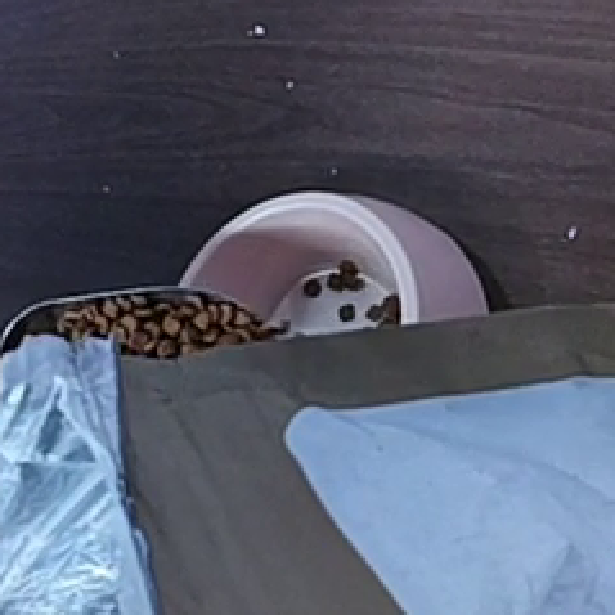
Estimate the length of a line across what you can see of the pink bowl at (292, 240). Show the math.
Real span ≈ 13.6 cm
Edges: (183, 275), (459, 247)
Span in pixels = √((459 - 183)² + (275 - 247)²) = 277 px
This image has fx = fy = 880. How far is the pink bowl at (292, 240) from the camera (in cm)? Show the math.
Depth = focal length · real span / span in pixels = 880 · 13.6 / 277 = 43.2 cm
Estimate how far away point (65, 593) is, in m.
0.107
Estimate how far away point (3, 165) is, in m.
0.616
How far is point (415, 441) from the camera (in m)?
0.134
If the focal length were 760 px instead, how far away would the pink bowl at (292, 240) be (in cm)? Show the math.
Depth = focal length · real span / span in pixels = 760 · 13.6 / 277 = 37.3 cm
